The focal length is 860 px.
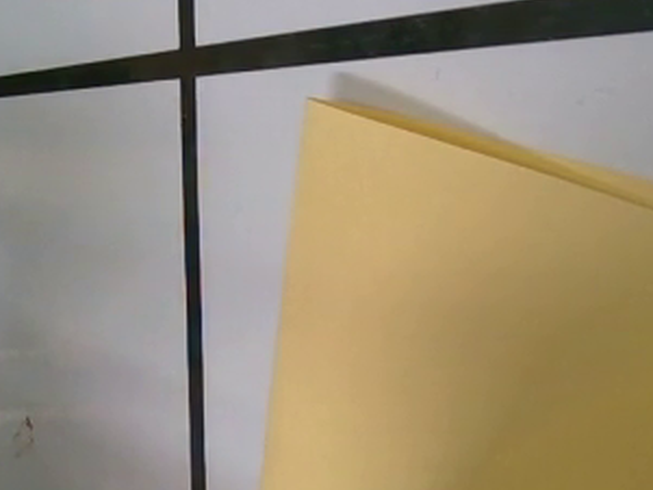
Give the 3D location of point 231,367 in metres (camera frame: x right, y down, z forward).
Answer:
(-0.013, 0.017, 0.118)

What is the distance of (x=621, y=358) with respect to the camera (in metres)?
0.07

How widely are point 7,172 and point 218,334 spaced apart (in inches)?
2.87

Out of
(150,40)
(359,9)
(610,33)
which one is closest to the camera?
(610,33)

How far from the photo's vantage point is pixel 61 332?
0.16 metres

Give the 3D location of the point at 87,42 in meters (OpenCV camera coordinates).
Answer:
(-0.038, -0.032, 0.142)

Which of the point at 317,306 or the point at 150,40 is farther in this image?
the point at 150,40

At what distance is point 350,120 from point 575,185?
30 mm

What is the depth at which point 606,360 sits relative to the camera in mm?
74

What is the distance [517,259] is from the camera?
0.08m

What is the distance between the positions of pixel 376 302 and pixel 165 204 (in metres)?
0.04

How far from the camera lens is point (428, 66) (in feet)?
0.29

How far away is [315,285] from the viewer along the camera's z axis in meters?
0.10

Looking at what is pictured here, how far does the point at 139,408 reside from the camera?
138mm

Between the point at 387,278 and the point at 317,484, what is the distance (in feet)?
0.10

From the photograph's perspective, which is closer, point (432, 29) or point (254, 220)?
point (432, 29)

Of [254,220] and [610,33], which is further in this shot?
[254,220]

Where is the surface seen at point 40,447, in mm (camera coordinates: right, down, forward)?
(-56, 40, 170)

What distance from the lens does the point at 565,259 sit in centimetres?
7.7

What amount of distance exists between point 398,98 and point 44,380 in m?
0.10

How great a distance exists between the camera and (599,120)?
74mm

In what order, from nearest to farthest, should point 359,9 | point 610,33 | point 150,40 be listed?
point 610,33
point 359,9
point 150,40
